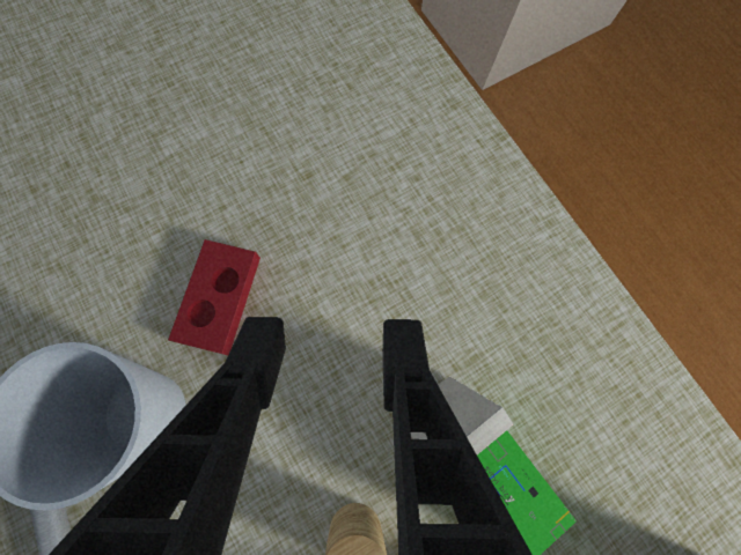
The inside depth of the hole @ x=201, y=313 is 7 mm.
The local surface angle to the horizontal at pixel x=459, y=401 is 71°.
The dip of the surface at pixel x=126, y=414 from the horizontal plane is 0°.
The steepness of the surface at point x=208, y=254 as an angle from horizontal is 0°.
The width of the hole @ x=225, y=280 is 21 mm.
